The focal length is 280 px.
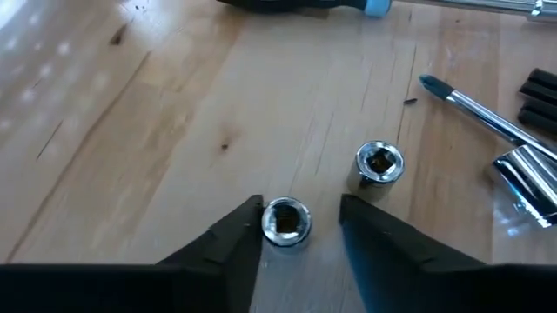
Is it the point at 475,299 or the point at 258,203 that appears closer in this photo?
the point at 475,299

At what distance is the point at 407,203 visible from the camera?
0.109m

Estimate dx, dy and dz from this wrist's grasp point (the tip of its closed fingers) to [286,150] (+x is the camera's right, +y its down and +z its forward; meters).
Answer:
(-0.007, -0.023, 0.013)

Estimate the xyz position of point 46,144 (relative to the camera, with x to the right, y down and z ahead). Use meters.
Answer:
(-0.114, -0.007, 0.136)

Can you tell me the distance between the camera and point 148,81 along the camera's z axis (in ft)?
0.481

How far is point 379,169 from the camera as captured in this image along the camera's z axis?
99 mm

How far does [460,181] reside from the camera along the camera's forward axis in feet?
0.362

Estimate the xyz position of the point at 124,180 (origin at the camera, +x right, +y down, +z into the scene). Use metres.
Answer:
(-0.069, 0.010, 0.123)

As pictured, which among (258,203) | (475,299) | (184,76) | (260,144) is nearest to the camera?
(475,299)

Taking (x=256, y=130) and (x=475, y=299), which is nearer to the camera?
(x=475, y=299)

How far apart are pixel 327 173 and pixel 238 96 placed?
2.28 inches

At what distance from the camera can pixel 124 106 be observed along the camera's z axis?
141 mm

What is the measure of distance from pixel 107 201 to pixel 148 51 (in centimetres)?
8.6

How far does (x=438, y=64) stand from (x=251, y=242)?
0.122 metres

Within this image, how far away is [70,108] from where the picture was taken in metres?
0.144

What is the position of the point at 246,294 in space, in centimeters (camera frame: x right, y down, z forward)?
(-0.9, 3.6, 7.5)

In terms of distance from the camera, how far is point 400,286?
0.065 meters

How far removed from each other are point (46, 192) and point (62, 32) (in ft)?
0.349

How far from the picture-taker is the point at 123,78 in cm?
14.9

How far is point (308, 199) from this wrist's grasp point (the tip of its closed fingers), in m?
0.004

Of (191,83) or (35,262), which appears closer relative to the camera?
(35,262)

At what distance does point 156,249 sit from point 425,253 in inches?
3.73

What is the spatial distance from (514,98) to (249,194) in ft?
0.407

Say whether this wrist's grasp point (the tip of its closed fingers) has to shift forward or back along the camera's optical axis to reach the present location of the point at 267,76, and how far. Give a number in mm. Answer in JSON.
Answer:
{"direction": "forward", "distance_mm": 31}

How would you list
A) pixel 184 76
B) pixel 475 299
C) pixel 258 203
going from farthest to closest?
pixel 184 76, pixel 258 203, pixel 475 299

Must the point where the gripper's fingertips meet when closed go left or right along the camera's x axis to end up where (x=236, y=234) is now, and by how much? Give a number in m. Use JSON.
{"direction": "left", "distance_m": 0.021}

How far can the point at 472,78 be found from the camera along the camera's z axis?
13.0 centimetres
